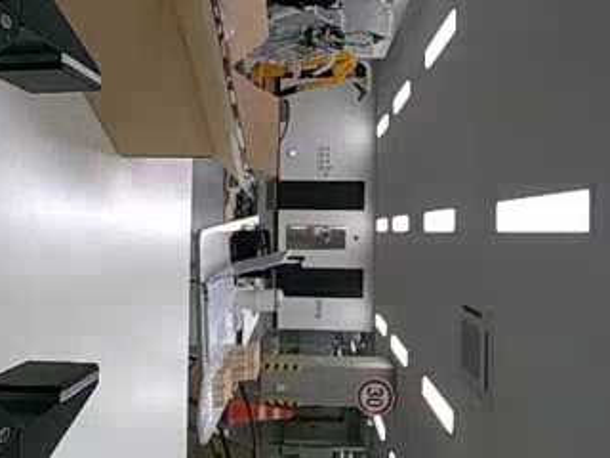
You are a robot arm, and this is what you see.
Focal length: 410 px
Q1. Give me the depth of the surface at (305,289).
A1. ~1092.4 centimetres.

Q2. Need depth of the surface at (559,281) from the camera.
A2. ~283.8 centimetres.

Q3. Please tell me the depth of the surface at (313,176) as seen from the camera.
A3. ~1063.6 centimetres.

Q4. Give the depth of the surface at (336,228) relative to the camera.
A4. ~1076.1 centimetres.

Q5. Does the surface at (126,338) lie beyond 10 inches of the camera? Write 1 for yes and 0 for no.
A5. 1

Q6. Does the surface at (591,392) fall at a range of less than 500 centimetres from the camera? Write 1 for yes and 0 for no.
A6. 1

